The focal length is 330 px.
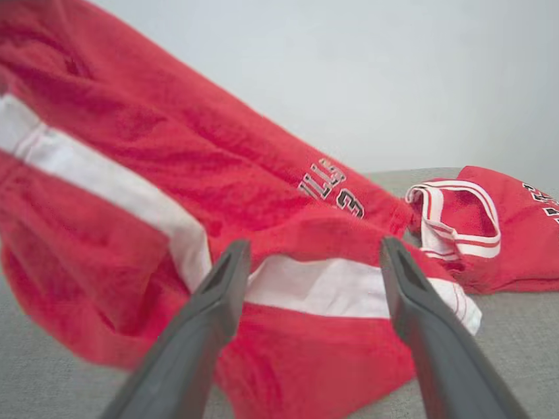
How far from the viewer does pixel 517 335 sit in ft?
0.677

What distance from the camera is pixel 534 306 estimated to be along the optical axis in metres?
0.226

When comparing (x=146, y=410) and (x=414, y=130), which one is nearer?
(x=146, y=410)

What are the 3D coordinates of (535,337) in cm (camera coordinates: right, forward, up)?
(18.5, 20.2, -9.2)

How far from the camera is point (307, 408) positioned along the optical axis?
19.2 centimetres

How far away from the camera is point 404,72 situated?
1.948 ft

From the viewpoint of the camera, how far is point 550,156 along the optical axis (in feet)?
2.098

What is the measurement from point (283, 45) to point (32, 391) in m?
0.570

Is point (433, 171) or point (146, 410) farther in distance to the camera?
point (433, 171)

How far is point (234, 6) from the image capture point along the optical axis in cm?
56.9

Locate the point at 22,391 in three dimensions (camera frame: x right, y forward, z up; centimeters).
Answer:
(-17.3, 22.7, -12.3)

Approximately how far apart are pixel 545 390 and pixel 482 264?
91 mm

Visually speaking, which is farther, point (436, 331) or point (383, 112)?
point (383, 112)

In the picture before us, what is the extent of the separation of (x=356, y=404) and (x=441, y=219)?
0.195m

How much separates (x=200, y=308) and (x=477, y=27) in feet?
2.278

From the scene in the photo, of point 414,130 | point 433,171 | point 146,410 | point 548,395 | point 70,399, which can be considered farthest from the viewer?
point 414,130

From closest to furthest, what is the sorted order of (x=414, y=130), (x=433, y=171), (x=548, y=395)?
(x=548, y=395)
(x=433, y=171)
(x=414, y=130)

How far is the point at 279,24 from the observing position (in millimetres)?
575

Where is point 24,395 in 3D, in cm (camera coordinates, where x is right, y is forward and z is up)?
(-17.0, 22.4, -12.5)

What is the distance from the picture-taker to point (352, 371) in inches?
8.07

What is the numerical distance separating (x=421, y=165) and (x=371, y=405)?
22.78 inches

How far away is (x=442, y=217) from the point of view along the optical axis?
304 mm

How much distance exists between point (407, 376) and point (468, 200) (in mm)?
199
